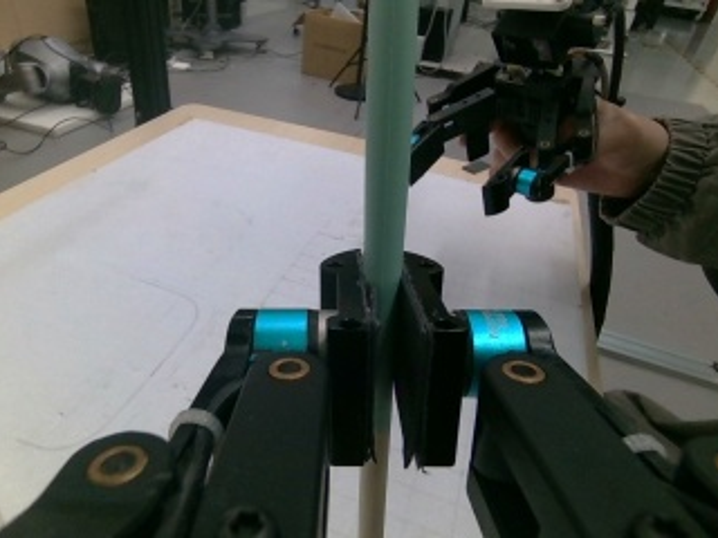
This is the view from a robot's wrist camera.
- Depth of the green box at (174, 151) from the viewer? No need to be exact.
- I can't answer that: there isn't a green box in the photo.
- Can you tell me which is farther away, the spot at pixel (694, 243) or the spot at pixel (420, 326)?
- I think the spot at pixel (694, 243).
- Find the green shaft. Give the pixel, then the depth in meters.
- (389, 135), 0.09 meters
